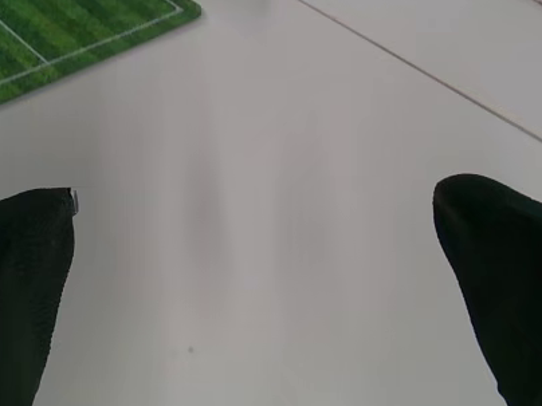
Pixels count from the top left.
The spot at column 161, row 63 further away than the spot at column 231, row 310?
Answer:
yes
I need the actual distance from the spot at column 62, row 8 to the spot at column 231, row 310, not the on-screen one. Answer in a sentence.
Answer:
My estimate is 22.2 cm.
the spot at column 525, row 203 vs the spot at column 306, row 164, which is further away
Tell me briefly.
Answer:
The spot at column 306, row 164, I'd say.
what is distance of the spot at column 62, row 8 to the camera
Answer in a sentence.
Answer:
The camera is 31.4 cm from the spot at column 62, row 8.
